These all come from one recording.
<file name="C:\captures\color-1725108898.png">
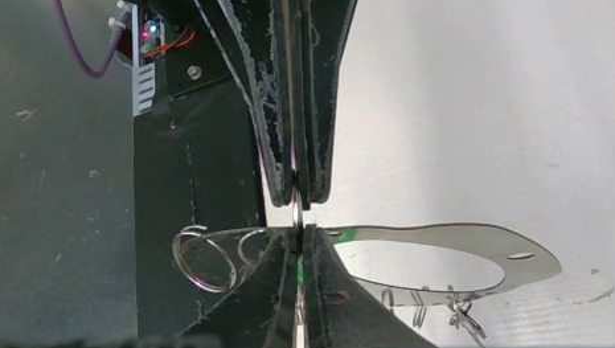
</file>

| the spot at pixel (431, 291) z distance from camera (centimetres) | 40.9 |
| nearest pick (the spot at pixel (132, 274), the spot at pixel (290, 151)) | spot at pixel (290, 151) |
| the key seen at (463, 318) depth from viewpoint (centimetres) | 40.1 |
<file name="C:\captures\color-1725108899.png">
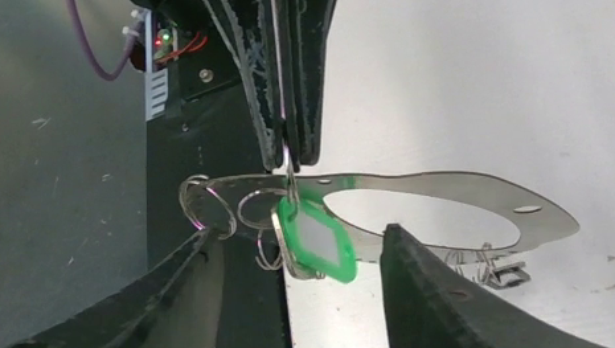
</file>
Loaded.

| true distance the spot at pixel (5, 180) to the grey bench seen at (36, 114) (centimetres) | 8.5 |
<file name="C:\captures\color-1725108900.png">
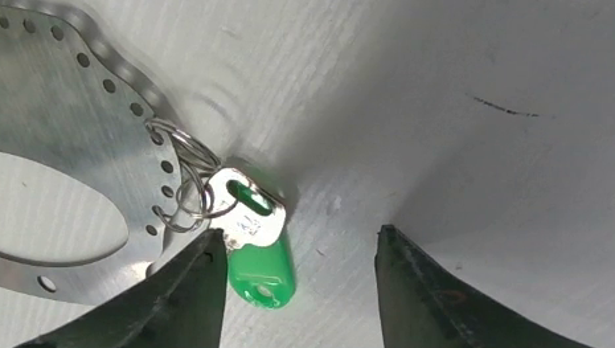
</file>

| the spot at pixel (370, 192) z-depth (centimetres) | 15.0 |
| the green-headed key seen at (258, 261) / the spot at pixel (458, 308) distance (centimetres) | 8.6 |
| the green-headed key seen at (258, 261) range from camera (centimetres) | 16.8 |
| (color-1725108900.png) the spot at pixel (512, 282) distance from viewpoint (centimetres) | 14.7 |
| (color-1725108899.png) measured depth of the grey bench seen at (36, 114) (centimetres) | 67.4 |
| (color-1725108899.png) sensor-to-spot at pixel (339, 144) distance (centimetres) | 48.5 |
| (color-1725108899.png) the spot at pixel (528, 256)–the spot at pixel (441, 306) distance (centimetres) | 32.9 |
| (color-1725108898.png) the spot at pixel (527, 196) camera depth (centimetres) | 40.9 |
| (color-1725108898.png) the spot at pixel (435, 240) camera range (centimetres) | 42.5 |
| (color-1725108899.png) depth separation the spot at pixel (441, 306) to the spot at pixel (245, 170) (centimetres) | 42.2 |
